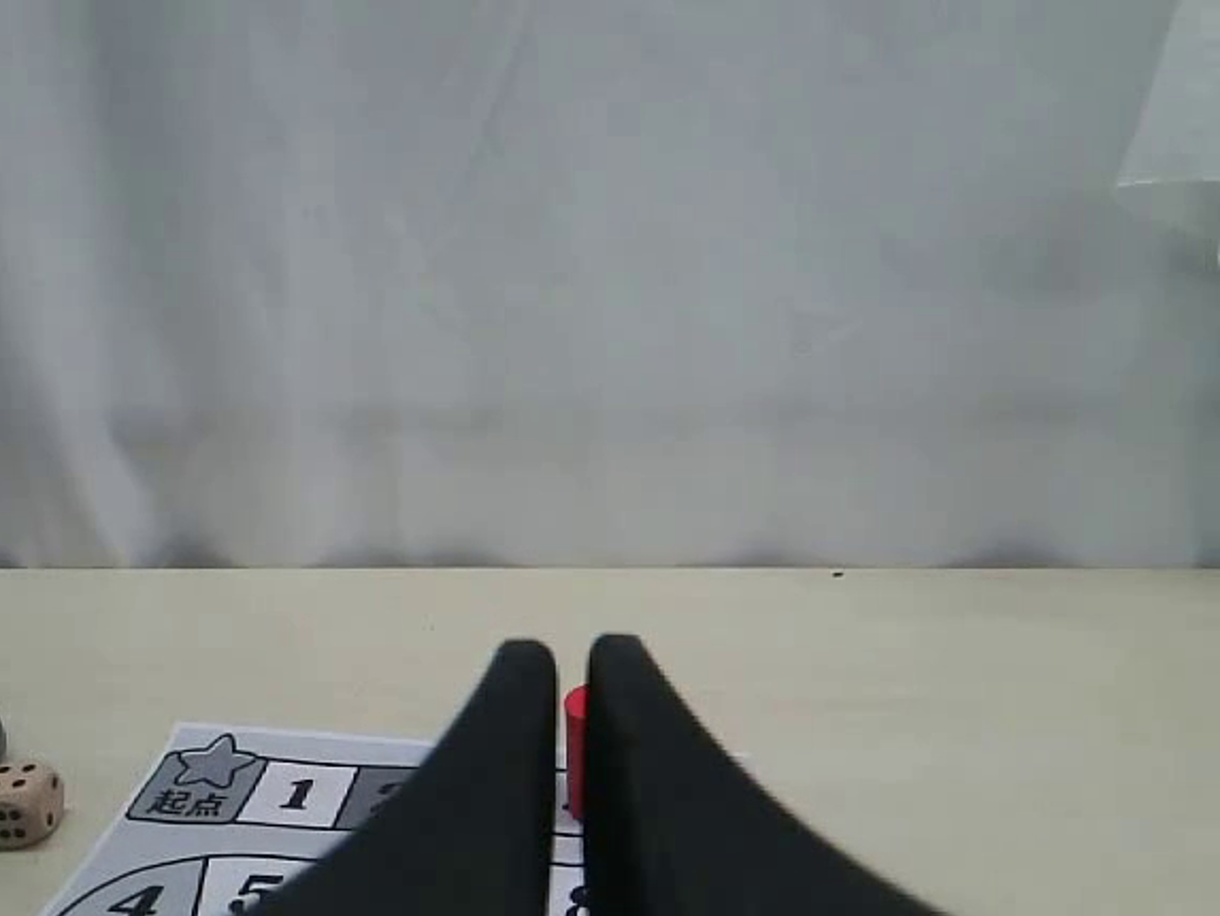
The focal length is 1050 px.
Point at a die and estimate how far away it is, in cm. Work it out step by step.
Pixel: (18, 802)
Edges: (18, 761), (18, 848)
Apparent size = 848 − 761 = 87 px
Actual size ≈ 3.8 cm
Distance from the camera = focal length × actual size / apparent size = 1050 × 3.8 / 87 = 45.9 cm
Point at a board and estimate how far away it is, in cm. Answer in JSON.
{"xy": [222, 855], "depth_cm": 46.2}
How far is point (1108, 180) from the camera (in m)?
0.622
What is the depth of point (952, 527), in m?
0.709
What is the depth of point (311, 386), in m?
0.704
